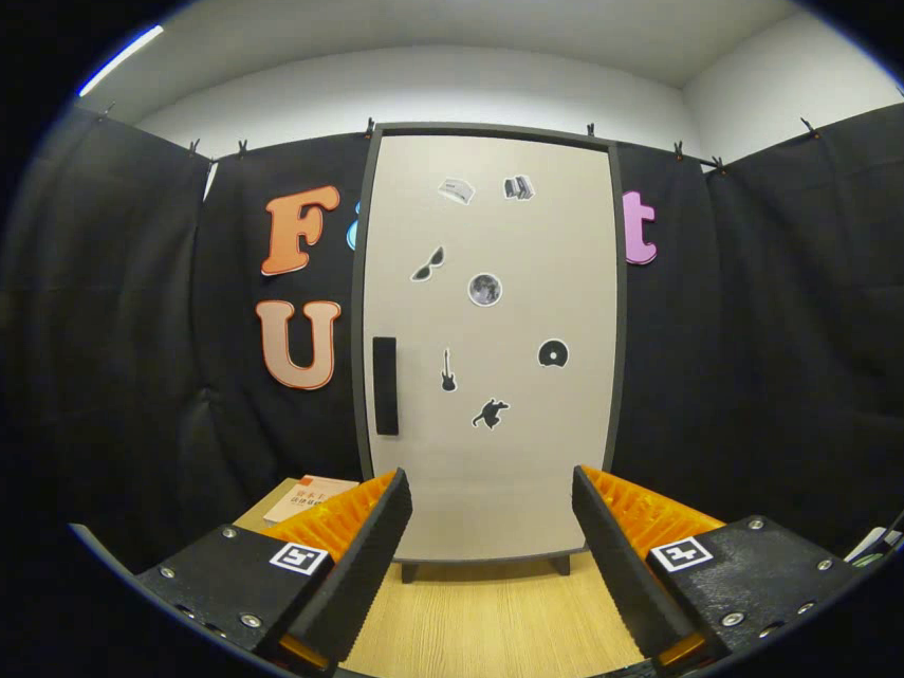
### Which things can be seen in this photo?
Cabinet, stickers, colourful letters, black curtains, clips, book, gripper jaws, wooden surface

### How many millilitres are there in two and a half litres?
There are 2,500 millilitres in two and a half litres.

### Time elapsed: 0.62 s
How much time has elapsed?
0.62 s

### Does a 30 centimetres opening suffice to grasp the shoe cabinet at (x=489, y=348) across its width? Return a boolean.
False

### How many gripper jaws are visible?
There are two gripper jaws.

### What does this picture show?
A gripper with two jaws faces a pale cabinet door decorated with stickers, standing on a wooden surface in front of black curtains with colourful letters.

